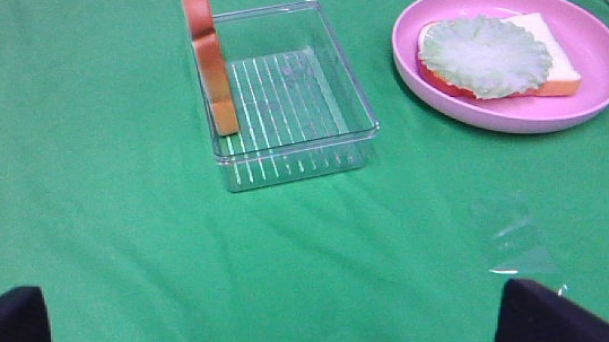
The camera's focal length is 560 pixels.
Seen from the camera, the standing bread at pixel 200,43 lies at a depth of 0.427 m.
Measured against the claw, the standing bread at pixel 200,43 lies left.
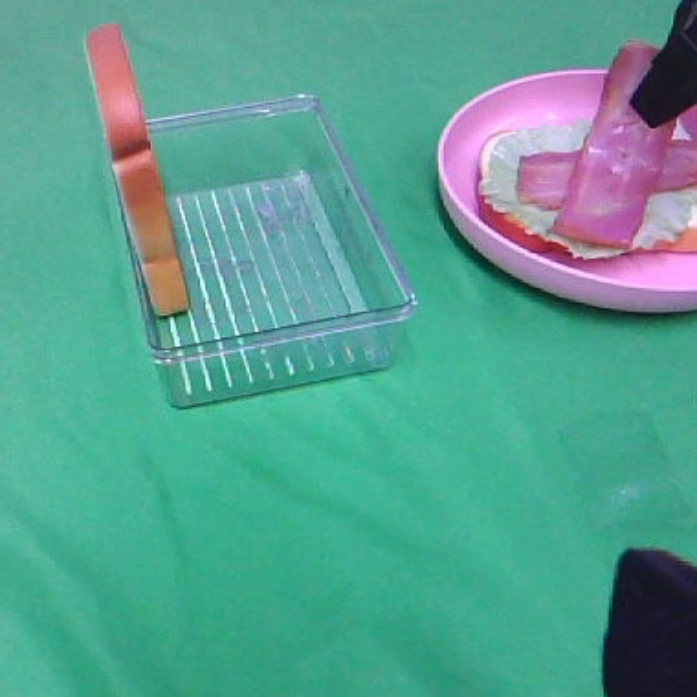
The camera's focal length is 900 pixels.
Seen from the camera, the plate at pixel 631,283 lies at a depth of 0.467 m.
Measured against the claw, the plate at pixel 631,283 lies right.
